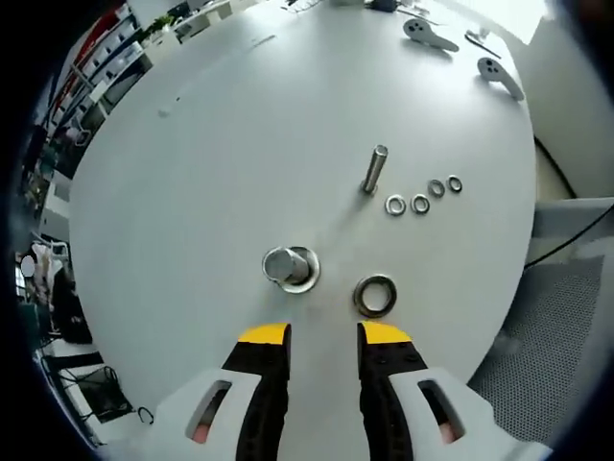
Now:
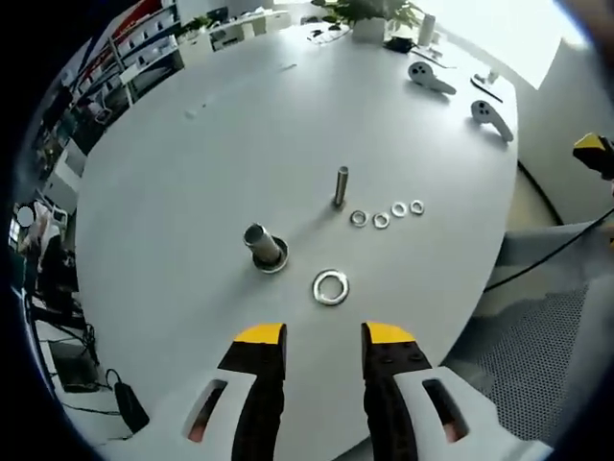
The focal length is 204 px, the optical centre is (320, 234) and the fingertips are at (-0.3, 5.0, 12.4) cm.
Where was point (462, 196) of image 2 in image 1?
[493, 165]
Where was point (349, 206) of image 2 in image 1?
[381, 190]
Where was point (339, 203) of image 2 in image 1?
[370, 189]
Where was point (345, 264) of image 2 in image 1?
[388, 263]
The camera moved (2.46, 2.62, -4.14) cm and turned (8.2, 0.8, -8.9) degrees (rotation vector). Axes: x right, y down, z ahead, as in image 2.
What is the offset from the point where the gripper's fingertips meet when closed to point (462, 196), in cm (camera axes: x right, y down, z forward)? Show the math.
Match in image 1: (493, 165)
Lens distortion: too large to triangulate
Estimated depth ~ 23.4 cm
Right of the camera ~ 20.1 cm
Down from the camera ~ -5.4 cm
Offset = (right, down, depth) - fingertips = (20.1, -5.4, 23.4) - (-0.3, 5.0, 12.4) = (20.4, -10.4, 11.0) cm
Would closing now pinch that exact spot? no
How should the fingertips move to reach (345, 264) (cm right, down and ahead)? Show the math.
Match in image 1: (388, 263)
Lens distortion: small
With the camera's turn undone = (388, 263) rotated by (-8.2, -0.8, 8.9) degrees = (379, 304)
Shift in y = 304 - 264 = 40 px
Pixels from centre = 304 - 234 = 70 px
Depth = (focal length * move down - pixels from centre * move ahead) / shift = (204 * 2.62 - 70 * (-4.14)) / 40 = (534.48 - (-289.8)) / 40 = 824.28 / 40 = 20.6 cm
Right of the camera = (x - centre x) * depth / focal length = (345 - 320) * 20.6 / 204 = 2.5 cm
Down from the camera = (y - centre y) * depth / focal length = (264 - 234) * 20.6 / 204 = 3.0 cm
Offset = (right, down, depth) - fingertips = (2.5, 3.0, 20.6) - (-0.3, 5.0, 12.4) = (2.8, -2.0, 8.2) cm
Would closing now pinch that exact spot? no
